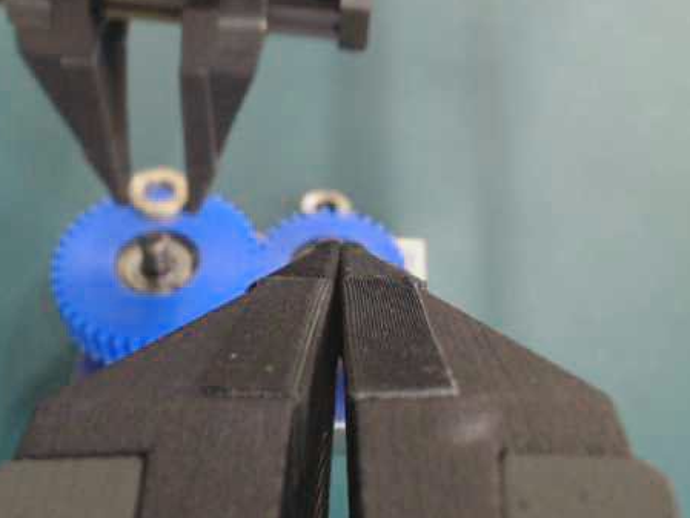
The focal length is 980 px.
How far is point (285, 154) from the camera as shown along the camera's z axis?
47.6 cm

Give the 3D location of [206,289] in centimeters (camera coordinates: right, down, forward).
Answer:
(-5.1, 1.1, 36.0)

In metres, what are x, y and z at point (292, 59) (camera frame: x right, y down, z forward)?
(-0.028, -0.107, 0.521)

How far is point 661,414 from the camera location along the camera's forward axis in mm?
394

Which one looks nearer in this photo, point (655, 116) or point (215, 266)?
point (215, 266)

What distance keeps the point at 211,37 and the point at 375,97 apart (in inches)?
8.86

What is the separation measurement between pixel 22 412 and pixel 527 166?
25.7 cm

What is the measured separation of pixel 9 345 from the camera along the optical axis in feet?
1.319

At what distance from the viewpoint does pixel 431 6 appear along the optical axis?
0.555m

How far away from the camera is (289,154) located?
0.476 meters

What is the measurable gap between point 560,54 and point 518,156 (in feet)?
0.282

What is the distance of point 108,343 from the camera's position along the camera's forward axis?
0.344 meters

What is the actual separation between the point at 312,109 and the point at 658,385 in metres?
0.216

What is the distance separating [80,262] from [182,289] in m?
0.040

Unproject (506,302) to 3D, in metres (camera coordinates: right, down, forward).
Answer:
(0.070, 0.019, 0.426)

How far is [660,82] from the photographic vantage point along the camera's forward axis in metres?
0.523

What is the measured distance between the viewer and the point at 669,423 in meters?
0.391

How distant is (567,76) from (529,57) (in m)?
0.024

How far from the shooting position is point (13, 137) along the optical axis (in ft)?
1.561

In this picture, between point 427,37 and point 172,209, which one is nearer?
point 172,209
